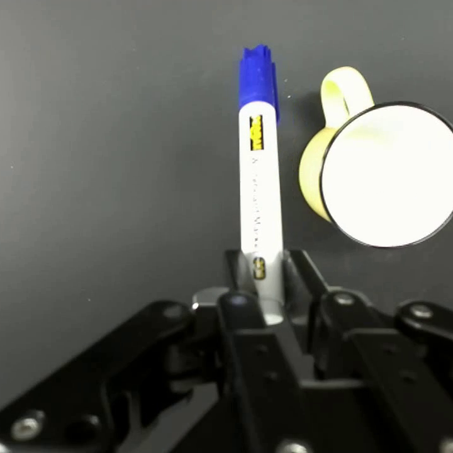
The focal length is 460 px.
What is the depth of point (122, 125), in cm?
38.4
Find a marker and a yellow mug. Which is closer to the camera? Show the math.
Marker: at (258, 115), depth ≈ 19.6 cm
Yellow mug: at (384, 158), depth ≈ 34.4 cm
Compare the depths: 19.6 < 34.4
Answer: marker
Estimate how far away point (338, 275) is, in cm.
40.4
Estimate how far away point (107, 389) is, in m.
0.092
